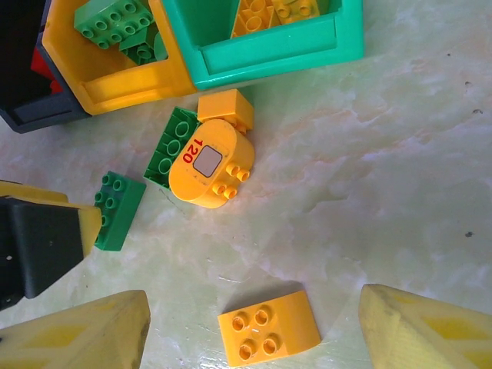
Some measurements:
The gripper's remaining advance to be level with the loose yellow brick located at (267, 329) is 5.5 cm.
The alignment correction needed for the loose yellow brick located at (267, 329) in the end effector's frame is 1.0 cm to the right and 7.9 cm down.
